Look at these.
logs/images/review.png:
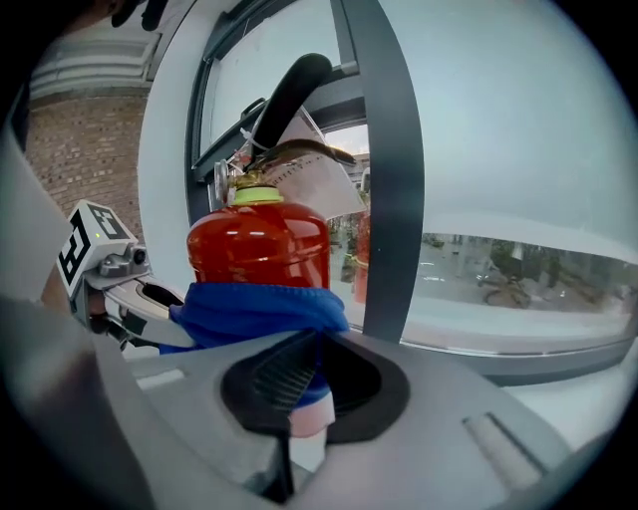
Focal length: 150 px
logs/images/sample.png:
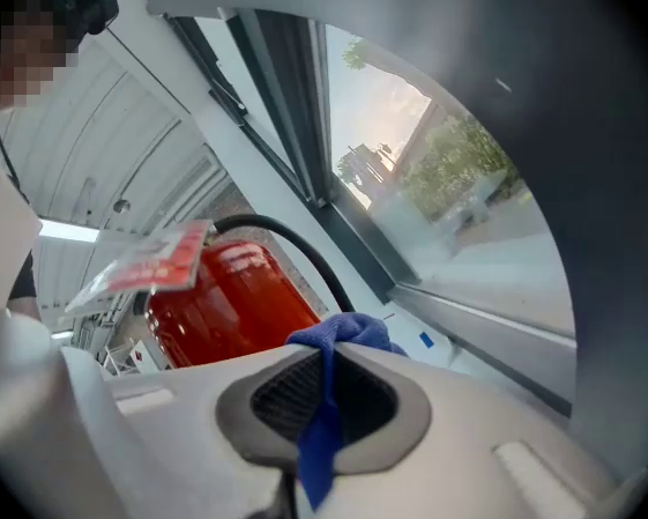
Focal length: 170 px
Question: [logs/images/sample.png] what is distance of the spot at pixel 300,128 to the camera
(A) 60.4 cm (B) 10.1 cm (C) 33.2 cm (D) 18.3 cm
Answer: C

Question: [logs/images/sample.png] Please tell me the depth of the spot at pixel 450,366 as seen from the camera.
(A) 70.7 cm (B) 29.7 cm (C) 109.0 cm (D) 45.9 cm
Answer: B

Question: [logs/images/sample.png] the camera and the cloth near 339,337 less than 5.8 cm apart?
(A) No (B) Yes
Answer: A

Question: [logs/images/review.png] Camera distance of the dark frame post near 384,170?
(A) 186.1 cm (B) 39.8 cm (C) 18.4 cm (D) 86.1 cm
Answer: C

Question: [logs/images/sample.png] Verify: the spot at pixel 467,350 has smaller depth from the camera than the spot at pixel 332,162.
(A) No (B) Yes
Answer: B

